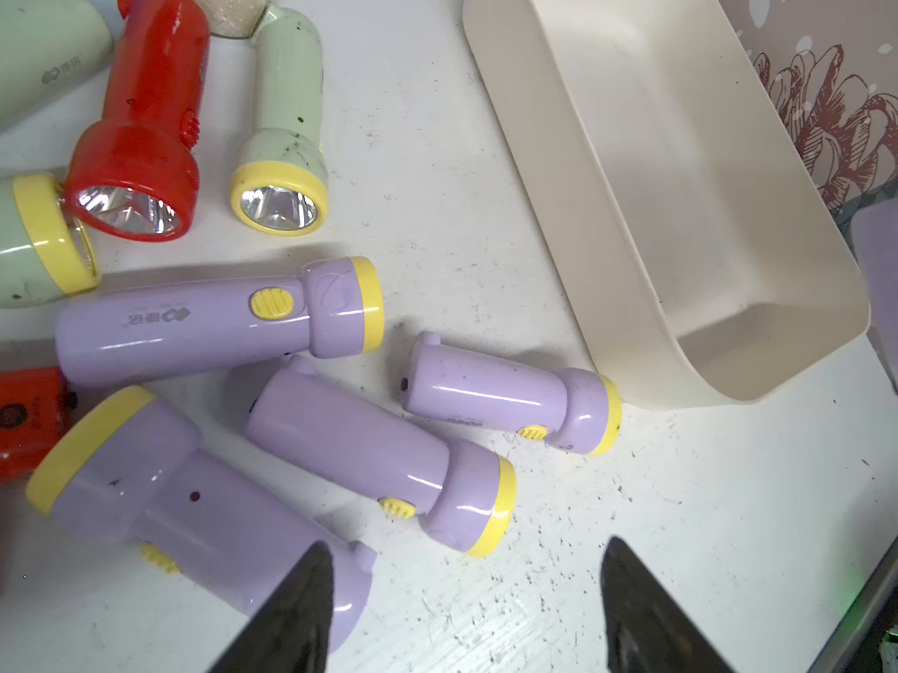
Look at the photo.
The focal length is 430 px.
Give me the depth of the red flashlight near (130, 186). 17.2 cm
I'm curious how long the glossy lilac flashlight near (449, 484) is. 11.9 cm
